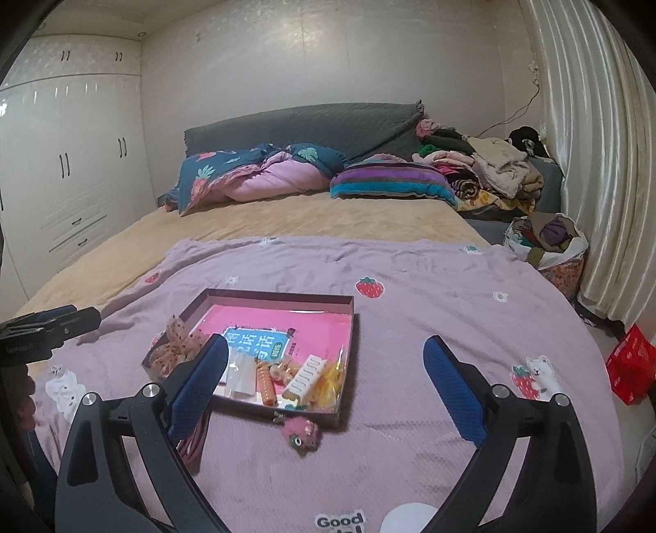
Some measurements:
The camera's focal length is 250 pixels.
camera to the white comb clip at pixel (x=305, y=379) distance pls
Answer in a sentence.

From where the picture was taken, the white comb clip at pixel (x=305, y=379) is about 11.0 inches away.

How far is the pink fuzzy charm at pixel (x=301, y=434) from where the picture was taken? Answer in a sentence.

From the viewpoint of this photo, the pink fuzzy charm at pixel (x=301, y=434) is 8.8 inches away.

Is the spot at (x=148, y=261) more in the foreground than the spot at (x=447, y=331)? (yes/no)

no

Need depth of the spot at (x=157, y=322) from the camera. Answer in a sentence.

The camera is separated from the spot at (x=157, y=322) by 16.6 inches.

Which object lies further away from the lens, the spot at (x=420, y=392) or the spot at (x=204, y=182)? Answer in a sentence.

Depth comparison of the spot at (x=420, y=392) and the spot at (x=204, y=182): the farther is the spot at (x=204, y=182).

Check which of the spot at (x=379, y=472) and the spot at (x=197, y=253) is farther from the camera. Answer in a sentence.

Of the spot at (x=379, y=472) and the spot at (x=197, y=253), the camera is farther from the spot at (x=197, y=253).

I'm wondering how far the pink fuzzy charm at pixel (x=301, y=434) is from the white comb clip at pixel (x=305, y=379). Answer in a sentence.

The distance of the white comb clip at pixel (x=305, y=379) from the pink fuzzy charm at pixel (x=301, y=434) is about 2.8 inches.

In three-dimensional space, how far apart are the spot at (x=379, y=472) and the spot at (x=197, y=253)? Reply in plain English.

Straight-line distance, the spot at (x=379, y=472) to the spot at (x=197, y=253): 27.2 inches.

